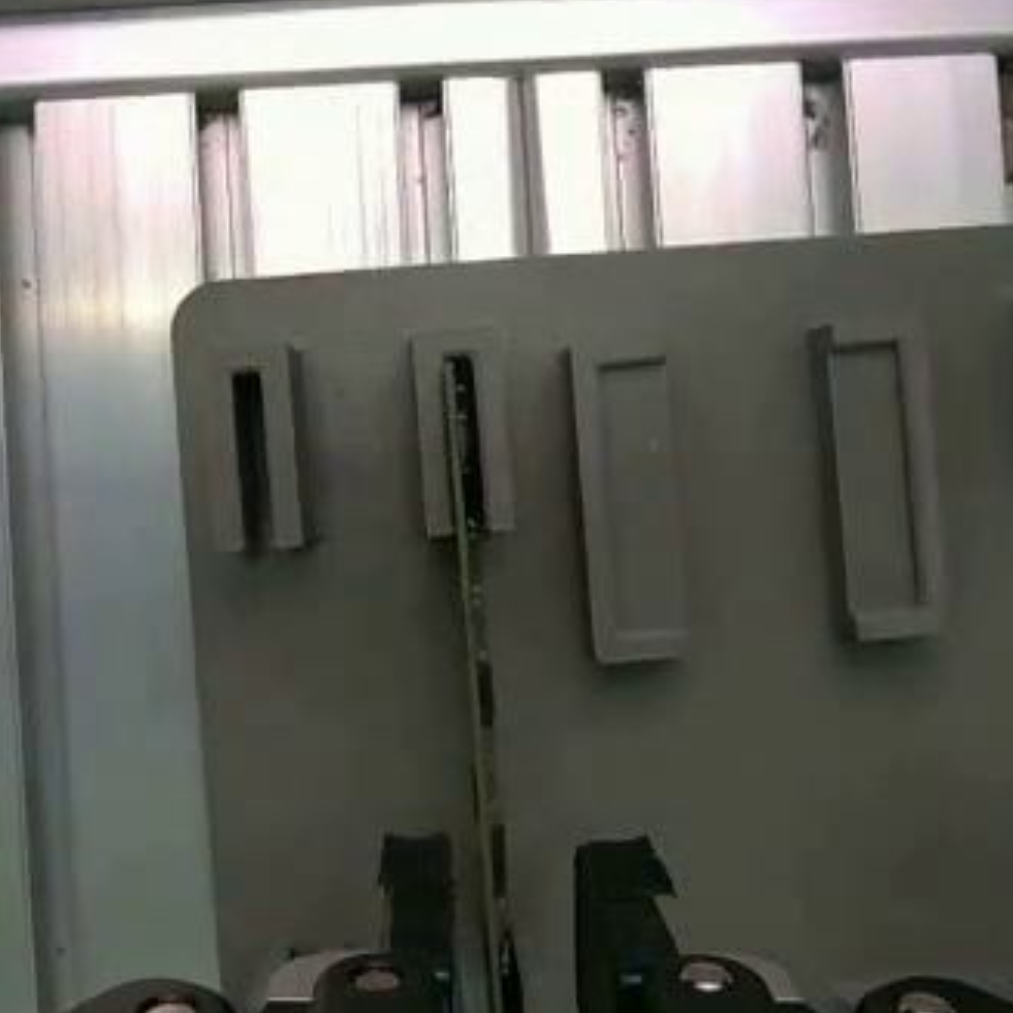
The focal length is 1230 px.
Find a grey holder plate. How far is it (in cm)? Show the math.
Position in the image: (819, 642)
Edge pixels: (771, 246), (821, 981)
Size in the image = √((821 - 771)² + (981 - 246)²) = 737 px
True size ≈ 14.0 cm
Distance from the camera = focal length × true size / size in the image = 1230 × 14.0 / 737 = 23.4 cm
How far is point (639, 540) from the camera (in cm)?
22.2
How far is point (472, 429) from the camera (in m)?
0.212
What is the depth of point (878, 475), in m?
0.224
